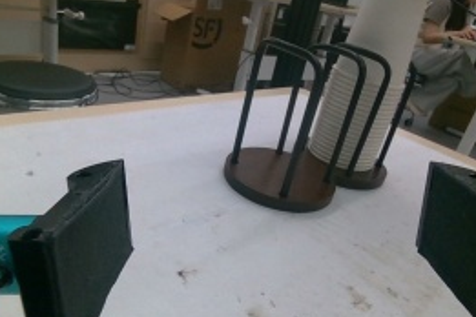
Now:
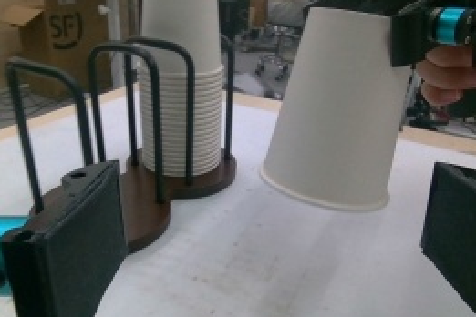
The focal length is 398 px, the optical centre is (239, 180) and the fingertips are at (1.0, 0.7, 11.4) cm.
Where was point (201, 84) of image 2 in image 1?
[389, 95]
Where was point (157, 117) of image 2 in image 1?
[351, 112]
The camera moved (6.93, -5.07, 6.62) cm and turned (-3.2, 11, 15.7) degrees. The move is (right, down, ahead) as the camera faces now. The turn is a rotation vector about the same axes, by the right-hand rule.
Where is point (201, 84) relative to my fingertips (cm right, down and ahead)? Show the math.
Same point in image 1: (389, 95)
Lens distortion: small
With the camera's turn undone = (389, 95) rotated by (3.2, -11, -15.7) degrees = (279, 50)
Disparity in x = 279 − 201 = 78 px
Pixels from centre = 279 − 239 = 40 px
Depth = (focal length × move right − pixels from centre × move ahead) / disparity = (398 × 6.93 − 40 × 6.62) / 78 = (2758.14 − 264.8) / 78 = 2493.34 / 78 = 32.0 cm
Right of the camera = (x − centre x) × depth / focal length = (201 − 239) × 32.0 / 398 = -3.1 cm
Down from the camera = (y − centre y) × depth / focal length = (84 − 180) × 32.0 / 398 = -7.7 cm
Offset = (right, down, depth) − fingertips = (-3.1, -7.7, 32.0) − (1.0, 0.7, 11.4) = (-4.1, -8.4, 20.6) cm
Is that point where the fingertips would close? no
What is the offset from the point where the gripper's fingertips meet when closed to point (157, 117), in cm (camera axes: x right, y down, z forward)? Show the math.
Same point in image 1: (351, 112)
Lens distortion: small
With the camera's turn undone = (351, 112) rotated by (3.2, -11, -15.7) degrees = (249, 74)
Disparity in x = 249 − 157 = 92 px
Pixels from centre = 249 − 239 = 10 px
Depth = (focal length × move right − pixels from centre × move ahead) / disparity = (398 × 6.93 − 10 × 6.62) / 92 = (2758.14 − 66.2) / 92 = 2691.94 / 92 = 29.3 cm
Right of the camera = (x − centre x) × depth / focal length = (157 − 239) × 29.3 / 398 = -6.0 cm
Down from the camera = (y − centre y) × depth / focal length = (117 − 180) × 29.3 / 398 = -4.6 cm
Offset = (right, down, depth) − fingertips = (-6.0, -4.6, 29.3) − (1.0, 0.7, 11.4) = (-7.0, -5.3, 17.9) cm
Is that point where the fingertips would close? no
